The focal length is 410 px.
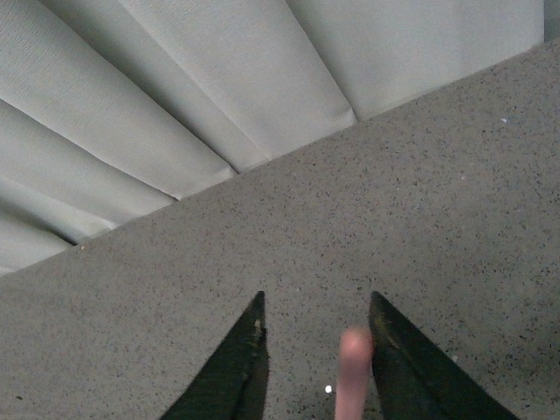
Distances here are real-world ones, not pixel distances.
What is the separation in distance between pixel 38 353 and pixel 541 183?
1.789ft

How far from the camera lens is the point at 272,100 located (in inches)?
13.53

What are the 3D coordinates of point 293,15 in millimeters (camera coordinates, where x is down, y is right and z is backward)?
(-145, 10, -300)

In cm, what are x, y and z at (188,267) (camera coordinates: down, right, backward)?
(5.9, -9.5, -41.7)

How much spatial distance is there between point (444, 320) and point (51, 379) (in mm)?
423

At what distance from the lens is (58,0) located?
0.281 m

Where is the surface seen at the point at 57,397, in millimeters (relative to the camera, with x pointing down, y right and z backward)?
(204, -242, -432)

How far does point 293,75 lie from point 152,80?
12.0 cm

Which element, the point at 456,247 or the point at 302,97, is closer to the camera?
the point at 456,247

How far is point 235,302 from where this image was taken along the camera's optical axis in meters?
0.371

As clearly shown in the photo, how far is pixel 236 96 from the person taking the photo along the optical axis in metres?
0.330

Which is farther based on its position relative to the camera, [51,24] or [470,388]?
[51,24]

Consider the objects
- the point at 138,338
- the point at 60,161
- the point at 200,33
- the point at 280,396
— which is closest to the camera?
the point at 200,33

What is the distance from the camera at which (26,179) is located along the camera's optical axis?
1.291ft

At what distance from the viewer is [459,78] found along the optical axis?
35.3cm

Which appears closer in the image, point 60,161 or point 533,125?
point 533,125

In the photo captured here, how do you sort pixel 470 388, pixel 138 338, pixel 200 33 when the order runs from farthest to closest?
pixel 138 338, pixel 200 33, pixel 470 388

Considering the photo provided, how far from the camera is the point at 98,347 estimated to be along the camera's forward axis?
1.417 ft

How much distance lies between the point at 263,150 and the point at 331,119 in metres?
0.074

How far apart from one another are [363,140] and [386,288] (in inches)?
5.55

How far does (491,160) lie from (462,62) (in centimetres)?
9.1

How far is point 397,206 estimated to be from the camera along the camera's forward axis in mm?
334

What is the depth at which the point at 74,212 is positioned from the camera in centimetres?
47.7
